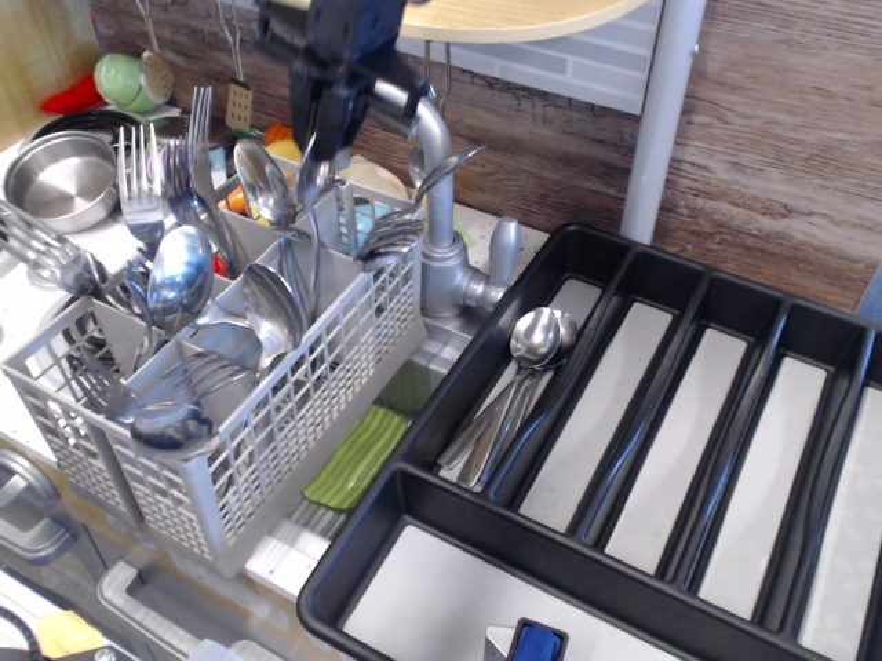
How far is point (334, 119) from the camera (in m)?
0.43
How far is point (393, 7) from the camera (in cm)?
41.3
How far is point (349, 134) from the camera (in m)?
0.46
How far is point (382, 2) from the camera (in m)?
0.40
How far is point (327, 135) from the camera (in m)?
0.44
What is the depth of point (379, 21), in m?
0.41
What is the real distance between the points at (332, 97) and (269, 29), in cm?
5.4
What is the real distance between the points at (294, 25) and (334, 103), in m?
0.04
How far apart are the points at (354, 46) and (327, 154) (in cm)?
6.5
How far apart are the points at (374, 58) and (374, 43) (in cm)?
0.8
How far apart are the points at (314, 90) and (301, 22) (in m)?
0.03
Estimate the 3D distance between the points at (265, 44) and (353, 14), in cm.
6.8
